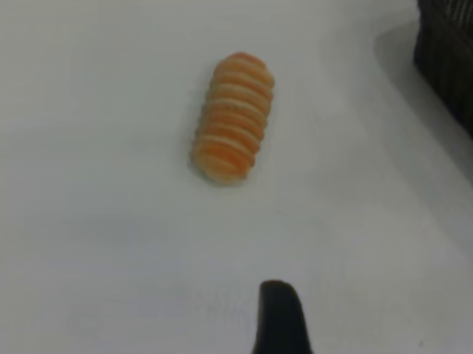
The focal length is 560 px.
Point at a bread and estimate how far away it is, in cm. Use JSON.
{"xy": [234, 116], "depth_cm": 52.7}
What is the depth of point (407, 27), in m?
0.668
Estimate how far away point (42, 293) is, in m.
0.465
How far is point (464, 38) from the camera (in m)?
0.538
